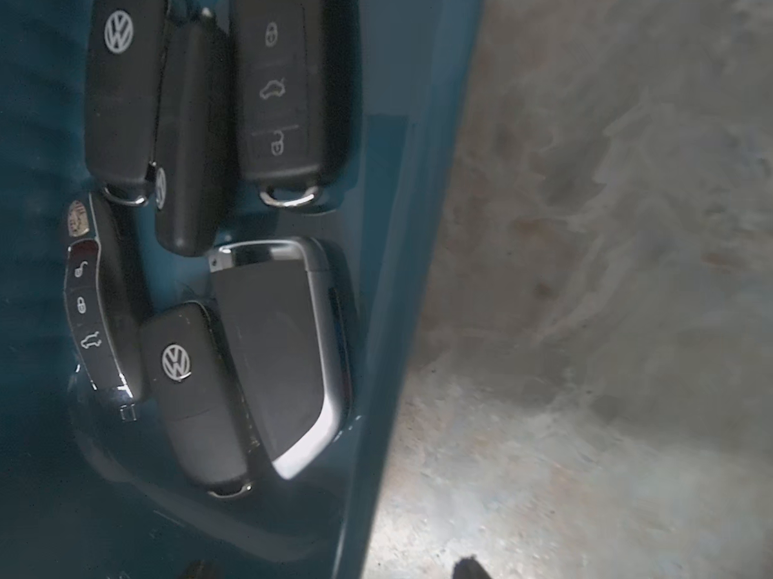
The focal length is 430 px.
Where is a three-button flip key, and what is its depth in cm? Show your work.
Pixel: (286, 15)
Edge pixels: (237, 65), (344, 62)
Size in pixels = sqrt((344 - 237)**2 + (65 - 62)**2) = 107 px
Actual size ~ 3.3 cm
Depth = focal length * actual size / size in pixels = 430 * 3.3 / 107 = 13.3 cm
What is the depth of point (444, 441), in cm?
14.3
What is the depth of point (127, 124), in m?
0.153
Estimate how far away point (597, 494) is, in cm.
12.8
